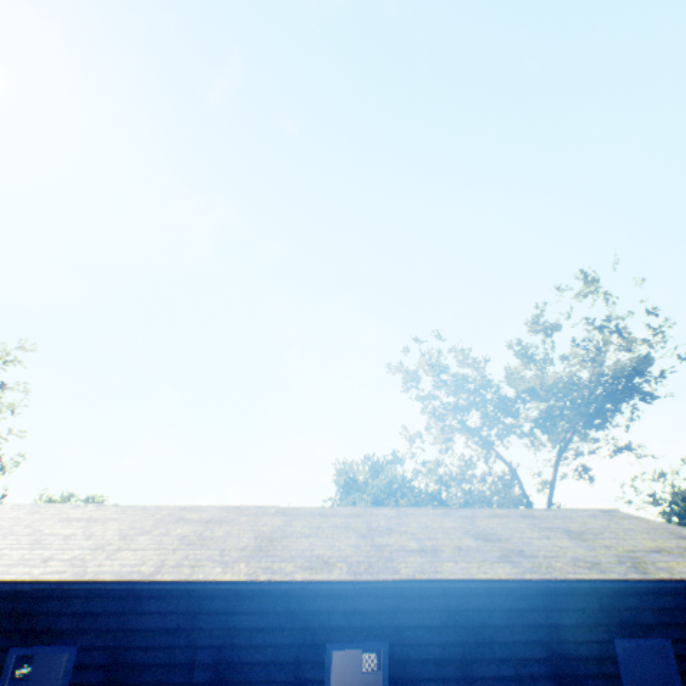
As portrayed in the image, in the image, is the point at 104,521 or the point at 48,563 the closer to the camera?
the point at 48,563

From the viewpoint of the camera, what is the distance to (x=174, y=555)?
795 cm

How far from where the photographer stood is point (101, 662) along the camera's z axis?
7231 mm

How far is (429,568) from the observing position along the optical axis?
23.4 feet

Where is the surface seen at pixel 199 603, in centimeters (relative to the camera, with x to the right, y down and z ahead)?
(-241, 449, 765)

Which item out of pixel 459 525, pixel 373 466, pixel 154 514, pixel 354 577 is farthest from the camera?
pixel 373 466

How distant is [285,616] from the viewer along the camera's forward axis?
7.53 m

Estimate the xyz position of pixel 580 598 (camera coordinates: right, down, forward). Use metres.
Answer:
(4.29, 4.67, 7.59)

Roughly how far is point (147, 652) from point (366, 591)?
3.65 metres

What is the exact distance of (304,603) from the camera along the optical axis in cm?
762

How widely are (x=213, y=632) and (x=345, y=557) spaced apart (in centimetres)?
246

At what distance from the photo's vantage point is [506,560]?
25.0 feet

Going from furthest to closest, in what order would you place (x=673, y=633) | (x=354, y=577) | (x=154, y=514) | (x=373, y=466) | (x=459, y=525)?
(x=373, y=466), (x=154, y=514), (x=459, y=525), (x=673, y=633), (x=354, y=577)

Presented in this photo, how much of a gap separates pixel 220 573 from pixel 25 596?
3.55 meters

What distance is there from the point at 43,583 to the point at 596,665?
8864 millimetres

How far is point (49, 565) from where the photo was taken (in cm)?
738

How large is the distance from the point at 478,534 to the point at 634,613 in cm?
320

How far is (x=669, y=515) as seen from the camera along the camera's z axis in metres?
49.6

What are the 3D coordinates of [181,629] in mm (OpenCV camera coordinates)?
(-2644, 4810, 7455)

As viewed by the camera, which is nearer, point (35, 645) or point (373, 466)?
point (35, 645)

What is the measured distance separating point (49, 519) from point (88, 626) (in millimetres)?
4591

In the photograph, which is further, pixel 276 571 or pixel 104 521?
pixel 104 521

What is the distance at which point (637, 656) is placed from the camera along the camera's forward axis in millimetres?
10590
